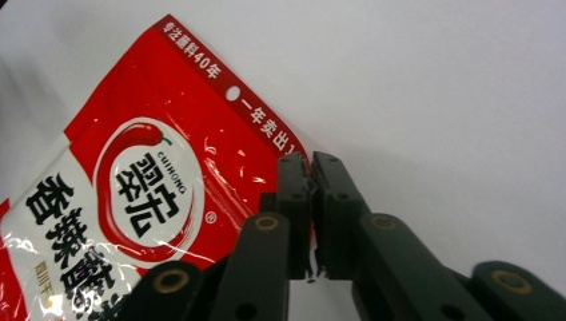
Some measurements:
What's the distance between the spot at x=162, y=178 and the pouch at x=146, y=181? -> Roughly 1.0 centimetres.
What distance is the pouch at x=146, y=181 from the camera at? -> Roughly 14.8 centimetres.
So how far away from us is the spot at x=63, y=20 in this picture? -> Roughly 21.4 centimetres.
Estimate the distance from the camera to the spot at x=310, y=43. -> Roughly 13.6 centimetres.
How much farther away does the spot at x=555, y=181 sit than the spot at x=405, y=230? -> Roughly 2.7 centimetres.
